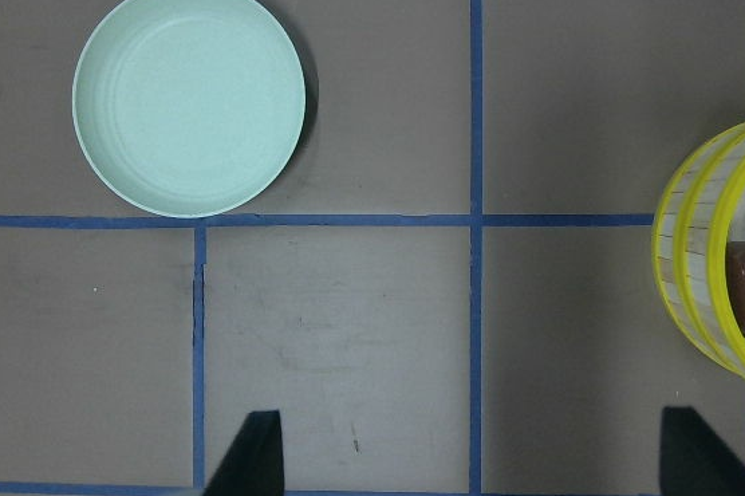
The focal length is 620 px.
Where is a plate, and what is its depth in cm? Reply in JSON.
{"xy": [190, 85], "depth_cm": 54.1}
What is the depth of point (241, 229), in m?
0.543
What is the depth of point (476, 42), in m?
0.535
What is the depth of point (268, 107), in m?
0.538
